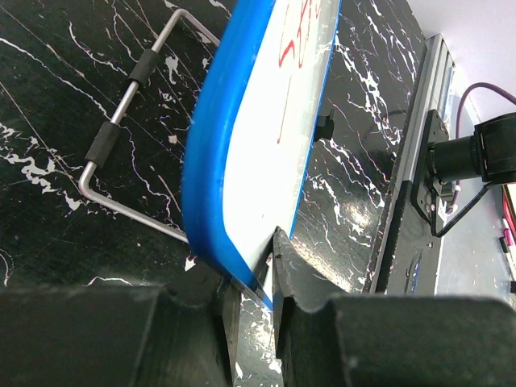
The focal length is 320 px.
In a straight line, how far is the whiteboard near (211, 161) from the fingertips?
11 cm.

